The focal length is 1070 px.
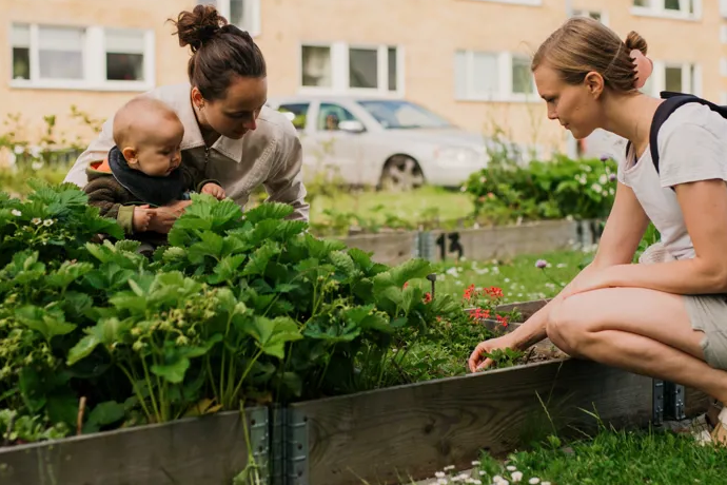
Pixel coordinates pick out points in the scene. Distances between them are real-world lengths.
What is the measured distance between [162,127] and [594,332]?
173cm

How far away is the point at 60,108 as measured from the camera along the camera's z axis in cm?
2071

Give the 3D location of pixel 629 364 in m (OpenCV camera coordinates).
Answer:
(0.86, 0.39, 3.44)

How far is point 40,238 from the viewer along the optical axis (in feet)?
10.3

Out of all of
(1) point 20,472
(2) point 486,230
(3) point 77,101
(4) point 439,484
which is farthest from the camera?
(3) point 77,101

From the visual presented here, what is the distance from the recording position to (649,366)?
3.43 metres

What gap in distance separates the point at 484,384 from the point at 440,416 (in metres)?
0.19

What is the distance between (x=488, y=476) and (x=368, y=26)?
70.4 feet

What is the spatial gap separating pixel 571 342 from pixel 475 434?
0.45m

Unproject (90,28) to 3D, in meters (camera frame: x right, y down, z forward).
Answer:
(-5.39, -4.21, 20.97)

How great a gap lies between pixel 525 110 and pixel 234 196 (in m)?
22.1

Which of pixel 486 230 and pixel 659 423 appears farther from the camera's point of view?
pixel 486 230

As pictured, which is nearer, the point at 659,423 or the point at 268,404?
the point at 268,404

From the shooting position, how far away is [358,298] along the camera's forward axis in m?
3.20

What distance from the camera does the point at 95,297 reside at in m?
3.07

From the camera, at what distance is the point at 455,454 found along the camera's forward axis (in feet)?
10.9

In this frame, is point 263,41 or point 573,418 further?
point 263,41

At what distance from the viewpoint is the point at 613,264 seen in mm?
3871

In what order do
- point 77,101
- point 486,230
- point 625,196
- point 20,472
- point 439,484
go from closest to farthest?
point 20,472
point 439,484
point 625,196
point 486,230
point 77,101

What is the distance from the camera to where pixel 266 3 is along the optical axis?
2247 centimetres

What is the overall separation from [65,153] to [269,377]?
737cm

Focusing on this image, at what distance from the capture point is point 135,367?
2.94 metres

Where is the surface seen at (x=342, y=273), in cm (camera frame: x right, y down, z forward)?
(-6, 9, 316)
